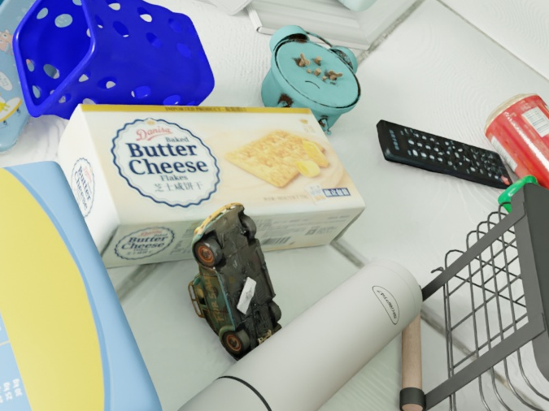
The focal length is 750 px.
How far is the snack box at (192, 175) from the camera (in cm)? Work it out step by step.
Edge pixels: (70, 188), (340, 161)
Real size: about 20.1 cm
Size in the image = sqrt((340 - 70)^2 + (188 - 161)^2) = 271 px
Distance from the camera = focal length * real size / size in the image = 750 * 20.1 / 271 = 55.6 cm
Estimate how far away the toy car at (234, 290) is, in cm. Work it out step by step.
Edge pixels: (208, 216), (247, 353)
Real size: about 9.4 cm
Size in the image = sqrt((247 - 208)^2 + (353 - 216)^2) = 142 px
Distance from the camera = focal length * real size / size in the image = 750 * 9.4 / 142 = 49.6 cm
